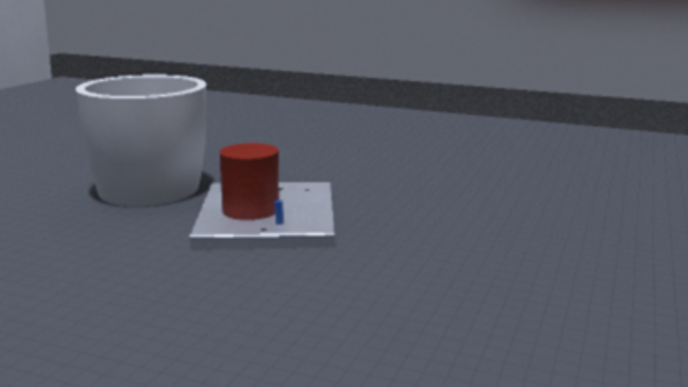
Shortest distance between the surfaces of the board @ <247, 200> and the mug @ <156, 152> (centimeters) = 1
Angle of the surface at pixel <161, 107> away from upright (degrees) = 1
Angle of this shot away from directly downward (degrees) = 71
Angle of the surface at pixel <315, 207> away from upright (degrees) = 90
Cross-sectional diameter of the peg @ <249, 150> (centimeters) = 3
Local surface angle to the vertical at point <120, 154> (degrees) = 6
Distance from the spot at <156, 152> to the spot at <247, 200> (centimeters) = 8
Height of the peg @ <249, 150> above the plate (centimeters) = 4
